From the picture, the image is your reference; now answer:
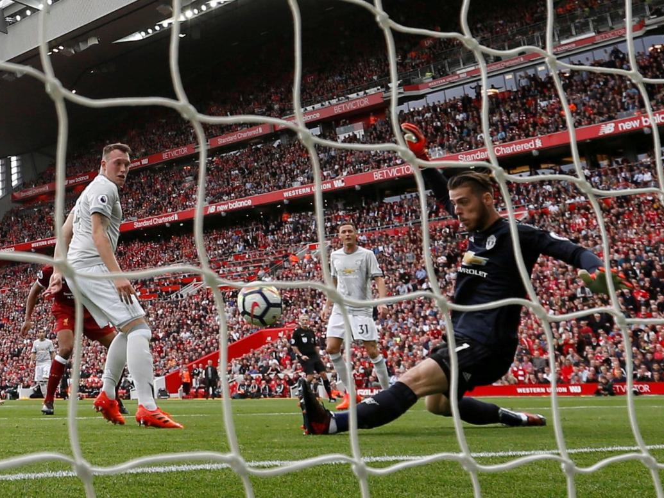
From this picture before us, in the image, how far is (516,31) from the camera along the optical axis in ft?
82.2

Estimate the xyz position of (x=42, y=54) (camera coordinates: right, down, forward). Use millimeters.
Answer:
(-724, -486, 1718)

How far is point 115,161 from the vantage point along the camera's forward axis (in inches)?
178

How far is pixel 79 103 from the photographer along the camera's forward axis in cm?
179

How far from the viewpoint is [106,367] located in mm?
4822

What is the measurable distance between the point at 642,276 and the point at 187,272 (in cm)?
1512

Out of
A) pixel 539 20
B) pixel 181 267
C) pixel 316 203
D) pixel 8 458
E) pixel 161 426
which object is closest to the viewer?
pixel 181 267

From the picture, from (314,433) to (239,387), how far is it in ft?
47.7

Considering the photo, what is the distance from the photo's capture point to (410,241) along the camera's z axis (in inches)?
856

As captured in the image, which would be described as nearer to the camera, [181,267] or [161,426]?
[181,267]

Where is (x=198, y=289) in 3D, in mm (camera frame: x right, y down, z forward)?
(-4822, 1472, 25023)

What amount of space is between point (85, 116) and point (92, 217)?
113ft

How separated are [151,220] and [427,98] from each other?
13.2 meters

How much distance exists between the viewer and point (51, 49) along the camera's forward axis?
24569 mm

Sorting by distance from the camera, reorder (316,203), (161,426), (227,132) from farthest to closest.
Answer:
(227,132)
(161,426)
(316,203)

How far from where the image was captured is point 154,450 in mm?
3451

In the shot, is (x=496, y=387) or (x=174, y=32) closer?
(x=174, y=32)

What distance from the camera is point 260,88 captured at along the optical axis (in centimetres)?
3270

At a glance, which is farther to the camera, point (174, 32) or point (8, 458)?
point (8, 458)

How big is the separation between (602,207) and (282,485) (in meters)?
18.7

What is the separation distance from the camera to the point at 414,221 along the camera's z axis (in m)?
23.2

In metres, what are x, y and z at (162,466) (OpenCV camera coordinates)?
(-0.70, 0.90, 2.85)

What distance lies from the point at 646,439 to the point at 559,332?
10.6 meters
